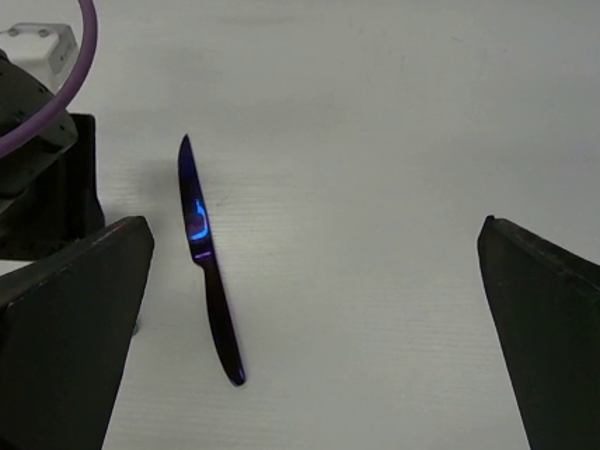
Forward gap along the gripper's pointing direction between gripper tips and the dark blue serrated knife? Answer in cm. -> about 16.5 centimetres
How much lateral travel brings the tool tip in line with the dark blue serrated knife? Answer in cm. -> left 9.3 centimetres
